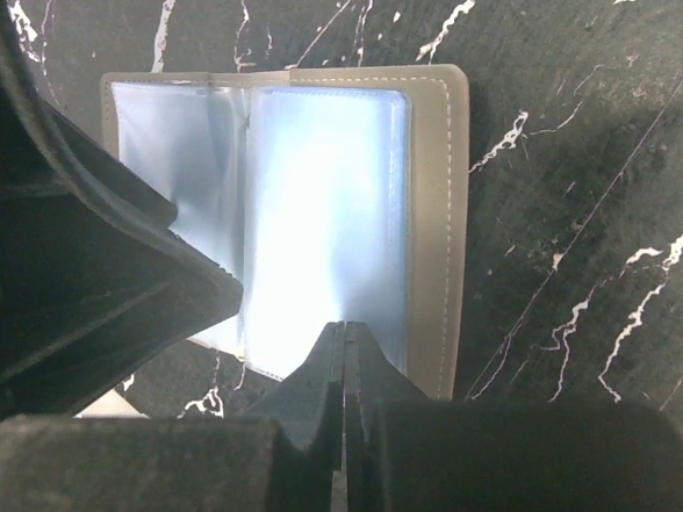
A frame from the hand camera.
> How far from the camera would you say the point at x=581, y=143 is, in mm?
~125 millimetres
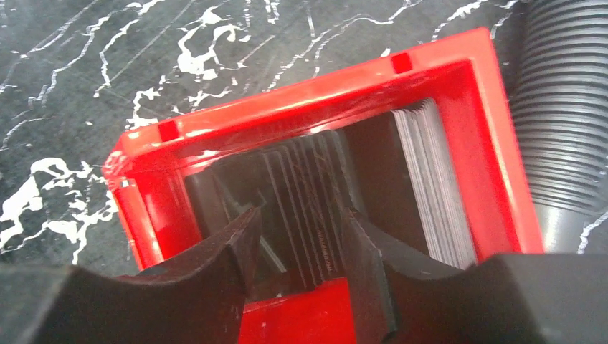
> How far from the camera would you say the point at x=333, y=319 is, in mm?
~160 millimetres
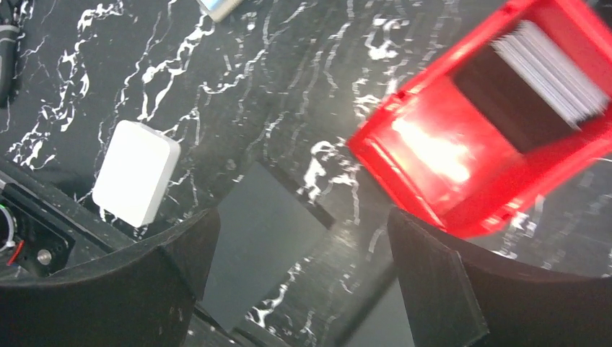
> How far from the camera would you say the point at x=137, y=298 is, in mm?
~78 millimetres
